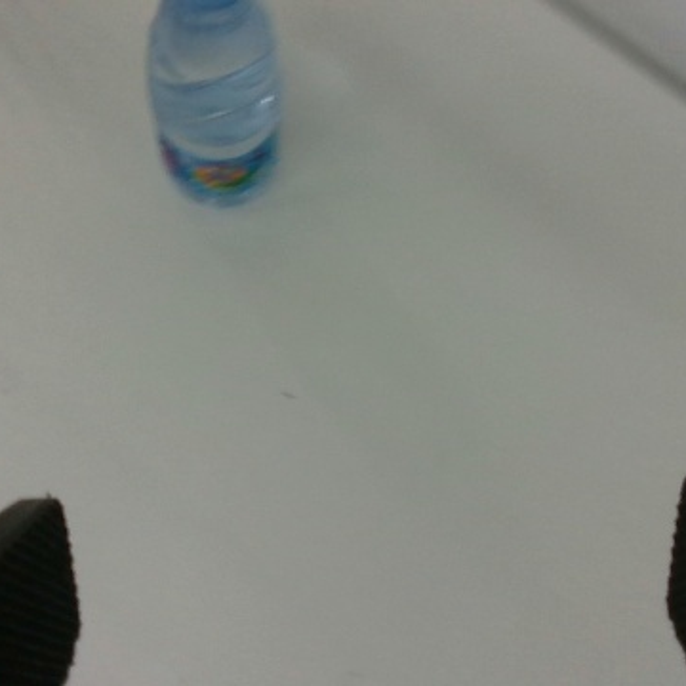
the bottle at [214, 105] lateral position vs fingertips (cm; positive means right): -6.6
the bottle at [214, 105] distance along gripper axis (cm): 31.4
